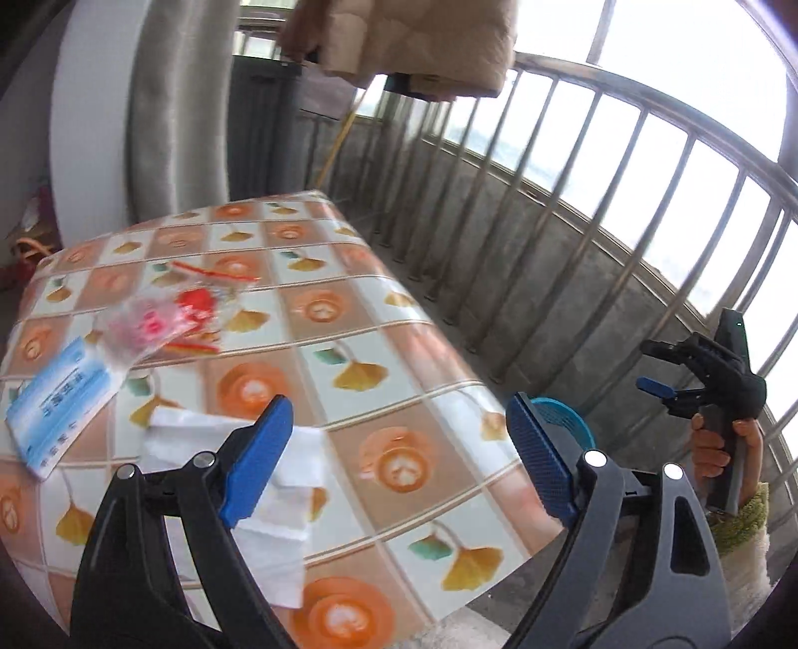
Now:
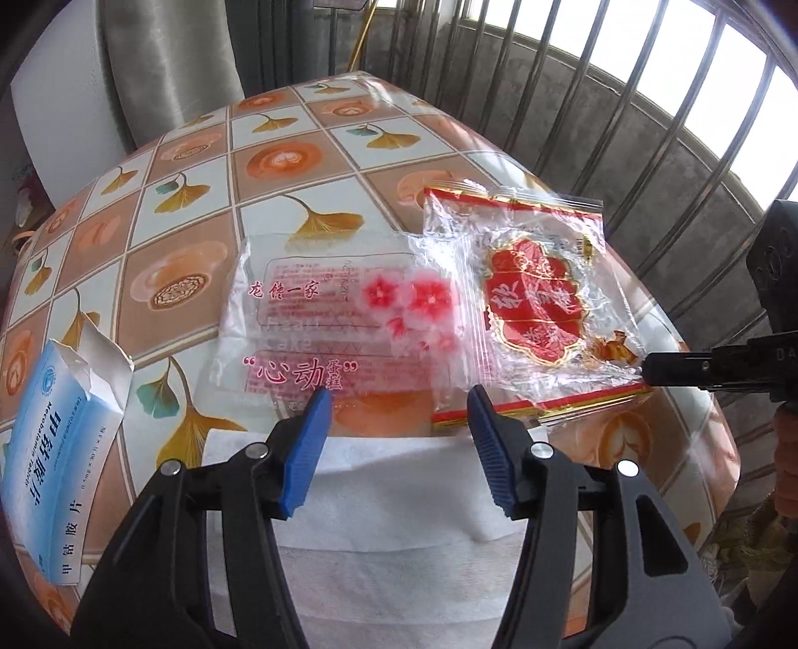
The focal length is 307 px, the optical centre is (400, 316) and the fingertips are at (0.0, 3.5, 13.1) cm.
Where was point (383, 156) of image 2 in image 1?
[297, 275]
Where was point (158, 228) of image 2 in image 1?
[152, 294]
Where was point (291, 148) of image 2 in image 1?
[242, 260]
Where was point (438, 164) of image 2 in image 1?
[329, 285]
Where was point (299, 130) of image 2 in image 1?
[251, 246]
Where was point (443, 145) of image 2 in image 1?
[339, 270]
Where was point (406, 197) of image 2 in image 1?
[299, 307]
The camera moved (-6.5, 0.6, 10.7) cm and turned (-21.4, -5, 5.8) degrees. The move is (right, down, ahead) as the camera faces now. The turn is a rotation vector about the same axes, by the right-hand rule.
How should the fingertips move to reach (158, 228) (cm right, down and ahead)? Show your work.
In image 1: (152, 294)
Lens distortion: too large to triangulate
Estimated depth ≈ 16.7 cm
Right of the camera ≈ -17.9 cm
Down from the camera ≈ -6.5 cm
Offset = (right, down, depth) - fingertips = (-17.9, -6.5, 16.7) - (0.0, 3.5, 13.1) = (-17.9, -10.0, 3.6) cm
Between the fingers? no
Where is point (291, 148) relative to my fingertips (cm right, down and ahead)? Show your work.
In image 1: (242, 260)
Lens distortion: too large to triangulate
Estimated depth ≈ 22.7 cm
Right of the camera ≈ -9.5 cm
Down from the camera ≈ -14.8 cm
Offset = (right, down, depth) - fingertips = (-9.5, -14.8, 22.7) - (0.0, 3.5, 13.1) = (-9.5, -18.3, 9.6) cm
Between the fingers? no
